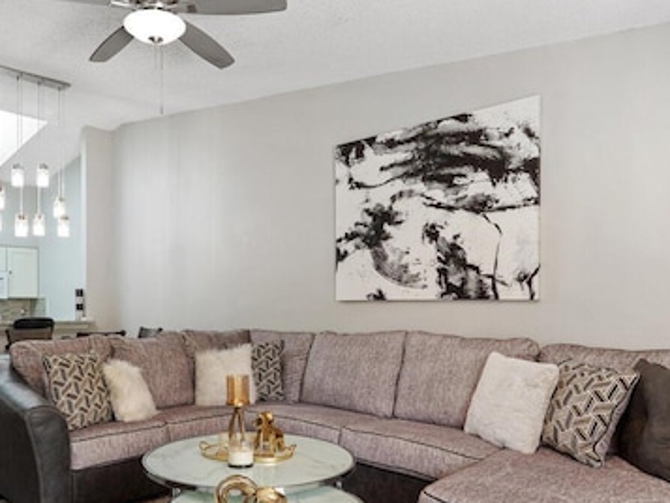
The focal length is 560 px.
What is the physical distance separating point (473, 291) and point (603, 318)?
0.71 metres

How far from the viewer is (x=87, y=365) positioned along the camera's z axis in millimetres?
3055

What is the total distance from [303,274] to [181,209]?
1.56m

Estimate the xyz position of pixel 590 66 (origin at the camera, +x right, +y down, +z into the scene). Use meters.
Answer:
(1.38, -1.00, 3.37)

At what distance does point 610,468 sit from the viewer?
2.41 metres

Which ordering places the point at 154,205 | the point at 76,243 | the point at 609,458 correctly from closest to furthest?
the point at 609,458
the point at 154,205
the point at 76,243

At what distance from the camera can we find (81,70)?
4179mm

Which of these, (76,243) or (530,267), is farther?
(76,243)

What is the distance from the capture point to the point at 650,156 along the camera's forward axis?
10.4ft

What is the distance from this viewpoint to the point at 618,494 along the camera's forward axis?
2027 mm

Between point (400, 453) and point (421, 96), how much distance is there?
2337mm

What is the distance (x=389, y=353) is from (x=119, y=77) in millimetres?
2936

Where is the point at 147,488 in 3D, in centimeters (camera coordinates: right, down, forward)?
(-105, 133, 296)

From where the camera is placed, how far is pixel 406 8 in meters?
3.19

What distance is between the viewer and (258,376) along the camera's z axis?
3780 mm

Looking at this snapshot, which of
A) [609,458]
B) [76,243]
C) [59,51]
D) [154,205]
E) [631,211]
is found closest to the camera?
[609,458]

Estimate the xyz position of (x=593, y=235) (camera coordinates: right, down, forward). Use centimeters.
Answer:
(140, -7, 328)

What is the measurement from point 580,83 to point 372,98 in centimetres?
134

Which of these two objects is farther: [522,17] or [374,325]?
[374,325]

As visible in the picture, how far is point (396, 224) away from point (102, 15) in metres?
2.27

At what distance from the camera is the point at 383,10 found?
3224 millimetres

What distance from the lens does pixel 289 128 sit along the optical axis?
4.54 m
